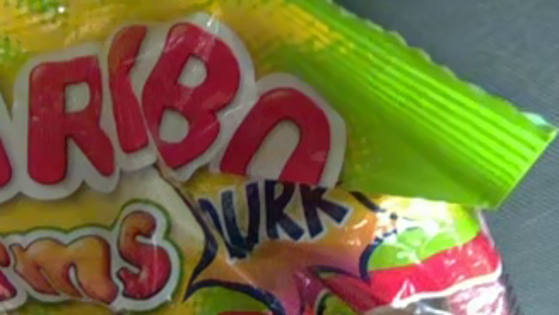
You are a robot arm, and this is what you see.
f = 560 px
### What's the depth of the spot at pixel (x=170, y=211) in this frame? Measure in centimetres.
9.0 cm.

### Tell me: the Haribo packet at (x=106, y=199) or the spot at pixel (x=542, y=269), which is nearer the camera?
The Haribo packet at (x=106, y=199).

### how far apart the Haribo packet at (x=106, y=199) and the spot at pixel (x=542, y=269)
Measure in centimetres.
8.9 cm.

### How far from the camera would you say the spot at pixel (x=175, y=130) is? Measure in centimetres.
9.1 cm.

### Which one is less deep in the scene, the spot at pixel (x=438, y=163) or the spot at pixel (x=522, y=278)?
The spot at pixel (x=438, y=163).

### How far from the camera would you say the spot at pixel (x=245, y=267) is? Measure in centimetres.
9.0 cm.

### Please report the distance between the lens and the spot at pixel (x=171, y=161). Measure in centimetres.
9.1 cm.

